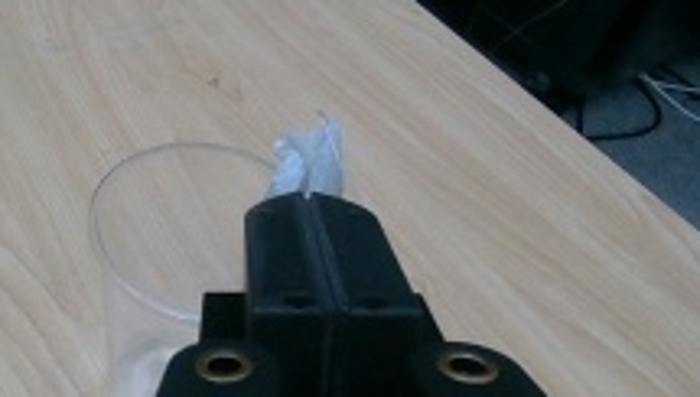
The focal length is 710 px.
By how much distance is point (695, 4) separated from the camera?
5.213 feet

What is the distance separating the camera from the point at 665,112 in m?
1.840

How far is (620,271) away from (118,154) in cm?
26.5

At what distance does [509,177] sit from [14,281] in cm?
27.5

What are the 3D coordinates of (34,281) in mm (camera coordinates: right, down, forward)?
(-131, 34, 276)

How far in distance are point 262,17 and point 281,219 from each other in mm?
382

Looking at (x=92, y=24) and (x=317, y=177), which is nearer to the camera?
(x=317, y=177)

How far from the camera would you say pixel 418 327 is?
0.273ft

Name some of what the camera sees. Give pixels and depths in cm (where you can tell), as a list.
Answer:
- glass (174, 252)
- small white crumpled scrap (310, 164): 14.4 cm

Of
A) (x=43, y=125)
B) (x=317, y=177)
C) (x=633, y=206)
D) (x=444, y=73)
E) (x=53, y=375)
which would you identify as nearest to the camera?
(x=317, y=177)

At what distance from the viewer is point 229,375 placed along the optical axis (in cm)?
7.2

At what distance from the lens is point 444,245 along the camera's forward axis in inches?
14.51

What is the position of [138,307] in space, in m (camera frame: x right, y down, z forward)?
(-0.057, 0.029, 0.182)

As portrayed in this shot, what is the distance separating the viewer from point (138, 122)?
0.365 meters

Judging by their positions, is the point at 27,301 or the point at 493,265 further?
the point at 493,265

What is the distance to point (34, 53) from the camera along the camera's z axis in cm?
38.0

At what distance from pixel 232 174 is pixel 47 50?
0.715 ft

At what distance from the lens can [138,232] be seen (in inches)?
8.77
